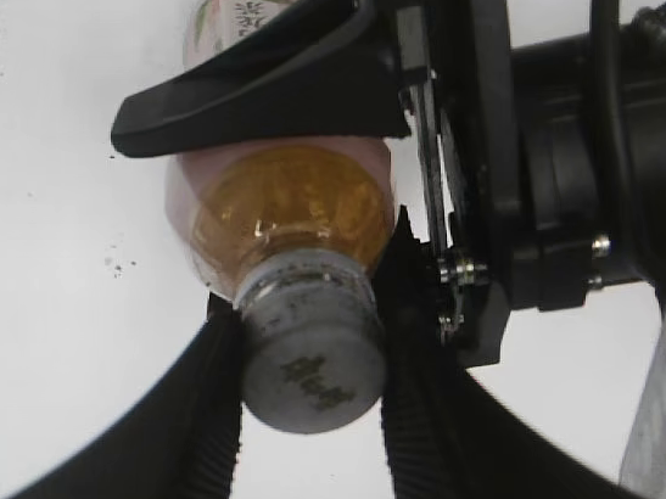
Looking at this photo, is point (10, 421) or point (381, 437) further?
point (381, 437)

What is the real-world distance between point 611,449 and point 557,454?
1.743 feet

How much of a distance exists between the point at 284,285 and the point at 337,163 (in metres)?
0.039

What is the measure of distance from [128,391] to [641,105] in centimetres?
37.8

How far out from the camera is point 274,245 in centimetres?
13.0

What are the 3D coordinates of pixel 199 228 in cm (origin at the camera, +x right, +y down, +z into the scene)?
(-3.2, -0.5, 14.2)

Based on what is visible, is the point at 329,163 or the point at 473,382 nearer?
the point at 473,382

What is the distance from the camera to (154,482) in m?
0.067

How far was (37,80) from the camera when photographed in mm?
286

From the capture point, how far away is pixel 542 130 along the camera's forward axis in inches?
4.88

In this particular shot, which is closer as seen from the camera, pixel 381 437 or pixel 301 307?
pixel 301 307

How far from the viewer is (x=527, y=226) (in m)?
0.127

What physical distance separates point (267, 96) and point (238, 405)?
0.064 metres

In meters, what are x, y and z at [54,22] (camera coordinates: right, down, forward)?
(-0.128, -0.104, 0.272)

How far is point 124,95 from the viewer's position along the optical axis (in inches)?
11.69

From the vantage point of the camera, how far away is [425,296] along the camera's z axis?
0.178m

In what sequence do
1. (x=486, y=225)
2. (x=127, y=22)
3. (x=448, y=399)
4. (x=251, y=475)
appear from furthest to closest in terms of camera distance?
1. (x=251, y=475)
2. (x=127, y=22)
3. (x=486, y=225)
4. (x=448, y=399)

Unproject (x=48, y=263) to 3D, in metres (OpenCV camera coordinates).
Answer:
(-0.165, 0.008, 0.345)

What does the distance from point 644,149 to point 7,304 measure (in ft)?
1.158

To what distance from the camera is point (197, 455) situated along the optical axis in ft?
0.258

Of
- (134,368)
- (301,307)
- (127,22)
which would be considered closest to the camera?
(301,307)

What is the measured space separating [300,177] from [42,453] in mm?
397

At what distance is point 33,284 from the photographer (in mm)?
352
